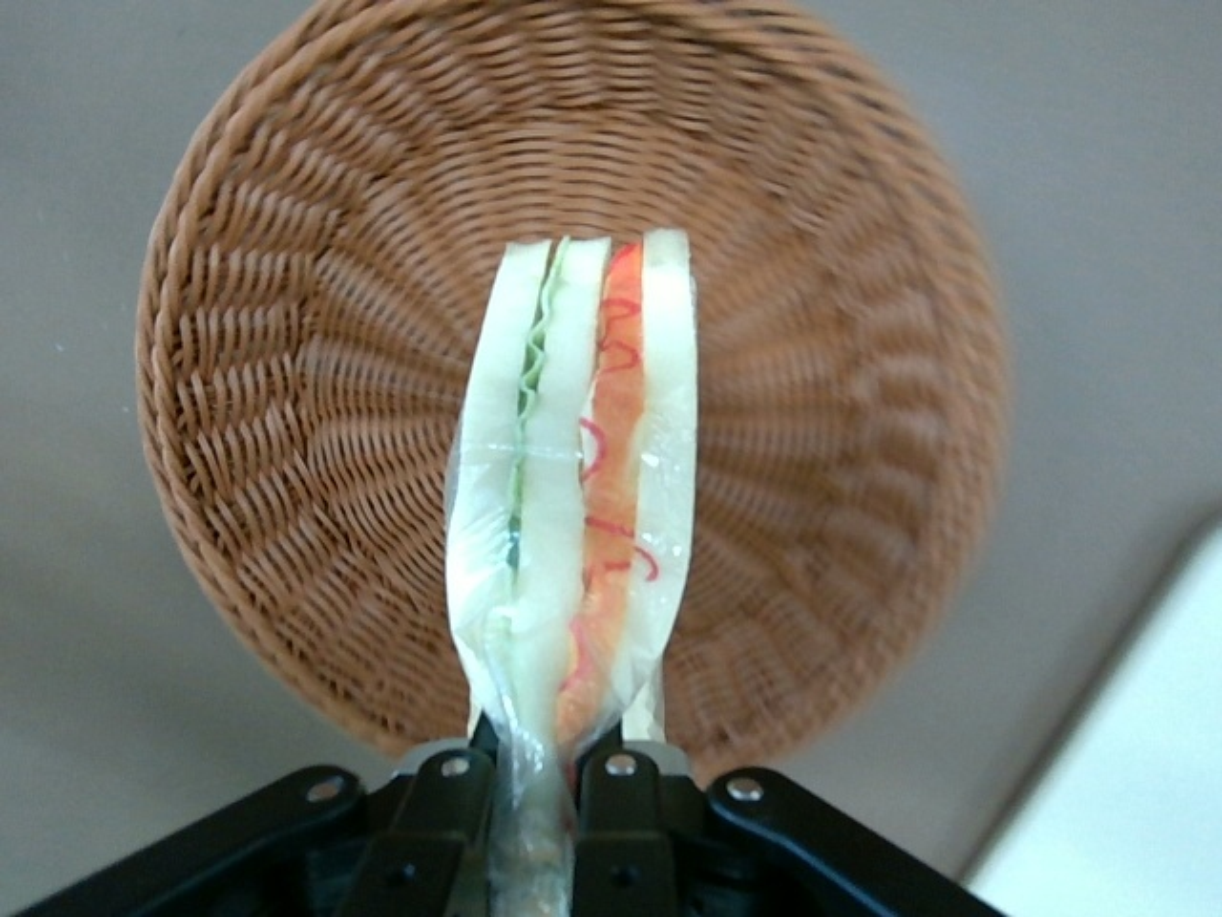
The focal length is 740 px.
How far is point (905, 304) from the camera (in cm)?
24.1
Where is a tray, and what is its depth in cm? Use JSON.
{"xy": [1158, 767], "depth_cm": 31.7}
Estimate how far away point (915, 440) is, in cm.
25.2
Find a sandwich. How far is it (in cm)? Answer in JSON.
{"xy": [573, 495], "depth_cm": 14.2}
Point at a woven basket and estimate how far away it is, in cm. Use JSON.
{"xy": [308, 381], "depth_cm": 29.4}
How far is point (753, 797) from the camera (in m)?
0.106
